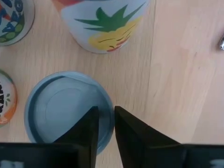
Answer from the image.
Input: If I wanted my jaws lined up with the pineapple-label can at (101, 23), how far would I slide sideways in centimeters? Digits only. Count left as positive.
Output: +0.5
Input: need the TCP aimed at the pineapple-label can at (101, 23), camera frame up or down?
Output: up
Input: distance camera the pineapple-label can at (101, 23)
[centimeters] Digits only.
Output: 7.4
